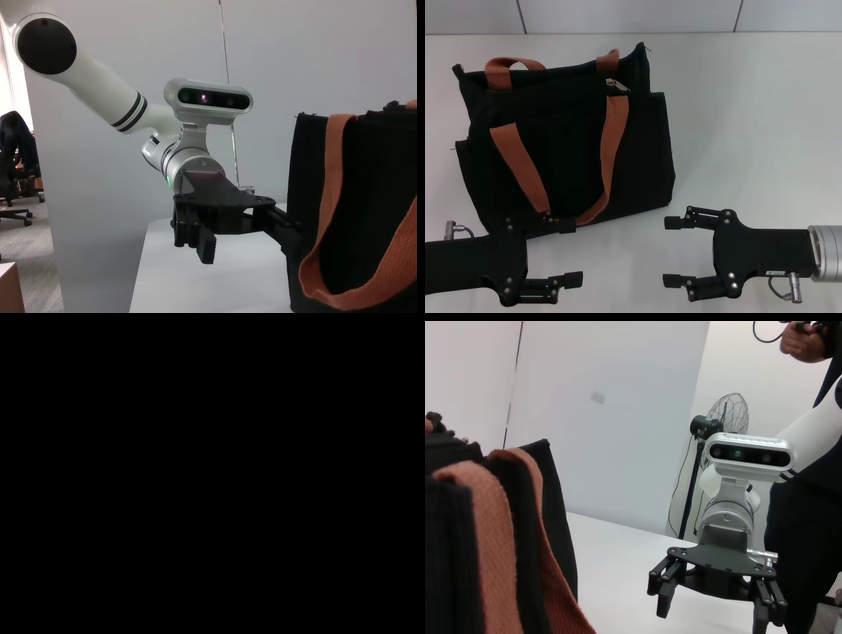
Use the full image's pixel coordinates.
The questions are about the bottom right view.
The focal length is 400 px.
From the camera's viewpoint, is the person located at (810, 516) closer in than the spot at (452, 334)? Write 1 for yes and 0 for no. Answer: 0
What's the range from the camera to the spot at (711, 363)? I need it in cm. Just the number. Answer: 262.2
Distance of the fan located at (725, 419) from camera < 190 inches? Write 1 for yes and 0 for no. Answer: 1
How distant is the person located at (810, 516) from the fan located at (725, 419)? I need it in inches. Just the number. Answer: 66.2
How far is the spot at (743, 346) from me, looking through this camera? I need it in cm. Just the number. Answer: 258.2
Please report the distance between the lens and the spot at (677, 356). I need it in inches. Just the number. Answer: 33.0
